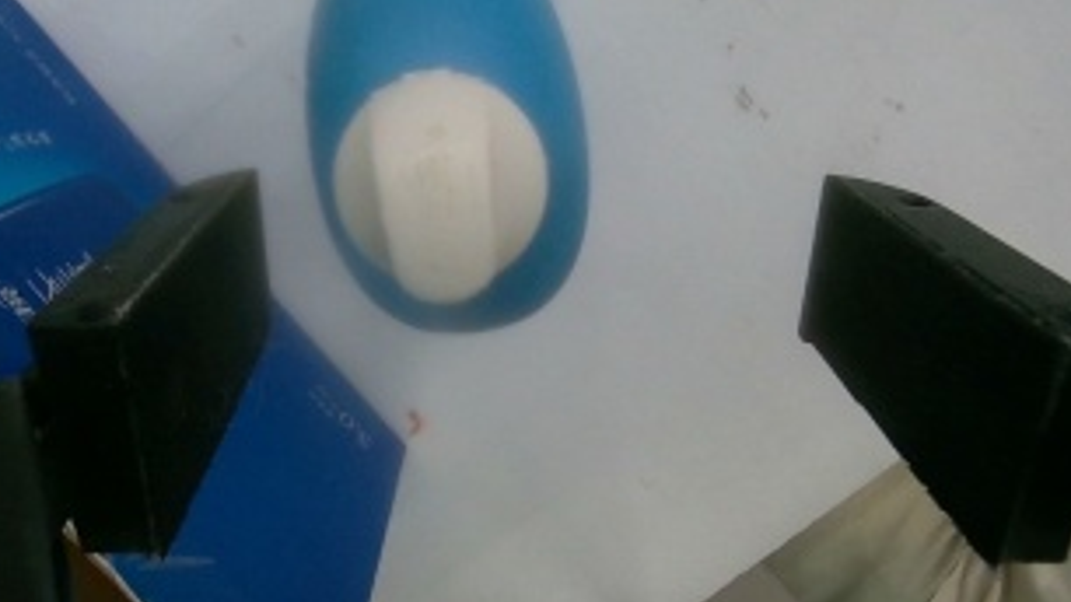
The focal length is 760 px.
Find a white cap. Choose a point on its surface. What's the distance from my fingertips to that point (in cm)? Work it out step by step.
Where the fingertips would meet: at (527, 243), depth ≈ 11.4 cm
White cap: at (439, 166), depth ≈ 10.7 cm
Forward = object depth − fingertip depth = 10.7 − 11.4 = -0.7 cm
Right of the fingertips ≈ -1.3 cm
Down from the fingertips ≈ -1.1 cm
Total distance = √(forward² + right² + down²) = √((-0.7)² + (-1.3)² + (-1.1)²) = 1.8 cm
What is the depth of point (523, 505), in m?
0.32
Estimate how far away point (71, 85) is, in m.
0.28
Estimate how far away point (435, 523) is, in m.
0.33
